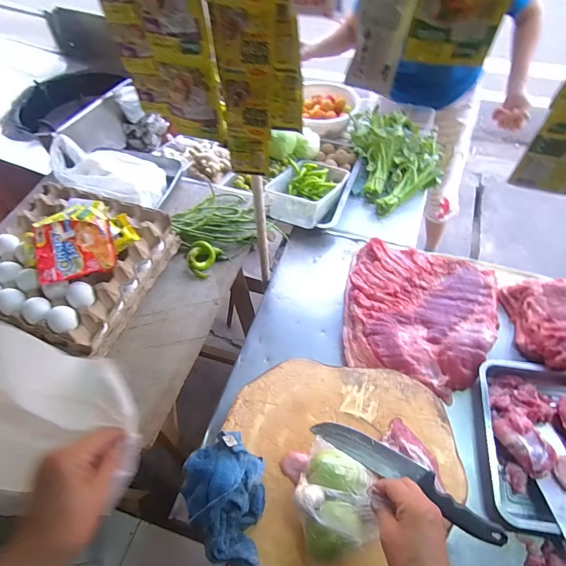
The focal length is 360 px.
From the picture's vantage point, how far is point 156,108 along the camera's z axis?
600 millimetres

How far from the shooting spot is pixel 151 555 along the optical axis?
3.741ft

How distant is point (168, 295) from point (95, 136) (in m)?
0.573

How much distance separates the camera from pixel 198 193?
904 millimetres

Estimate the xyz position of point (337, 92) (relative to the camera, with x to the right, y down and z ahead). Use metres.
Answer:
(0.188, -0.650, 1.287)

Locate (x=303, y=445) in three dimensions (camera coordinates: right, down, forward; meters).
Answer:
(0.036, 0.282, 0.600)

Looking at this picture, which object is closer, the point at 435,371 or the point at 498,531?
the point at 498,531

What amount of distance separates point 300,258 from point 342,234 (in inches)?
6.40

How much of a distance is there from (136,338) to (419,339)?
1.915 ft

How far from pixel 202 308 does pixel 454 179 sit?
1.307m

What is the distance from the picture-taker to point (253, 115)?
52.3 cm

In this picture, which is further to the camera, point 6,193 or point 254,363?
point 6,193

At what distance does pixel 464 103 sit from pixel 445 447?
1196 mm

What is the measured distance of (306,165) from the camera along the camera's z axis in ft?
3.472

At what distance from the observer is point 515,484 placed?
25.25 inches

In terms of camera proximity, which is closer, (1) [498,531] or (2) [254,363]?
(1) [498,531]

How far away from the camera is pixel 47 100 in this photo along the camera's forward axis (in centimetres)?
128.6

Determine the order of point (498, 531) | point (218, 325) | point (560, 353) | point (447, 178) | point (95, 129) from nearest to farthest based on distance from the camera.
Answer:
point (498, 531) < point (560, 353) < point (95, 129) < point (447, 178) < point (218, 325)

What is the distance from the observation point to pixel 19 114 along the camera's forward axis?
1.202m

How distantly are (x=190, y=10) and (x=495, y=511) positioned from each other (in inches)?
35.16

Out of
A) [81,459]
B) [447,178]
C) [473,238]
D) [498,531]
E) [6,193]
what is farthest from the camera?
[473,238]

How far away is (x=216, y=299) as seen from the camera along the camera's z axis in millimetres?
714

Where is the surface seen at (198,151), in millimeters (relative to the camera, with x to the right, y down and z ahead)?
(-227, -350, 999)
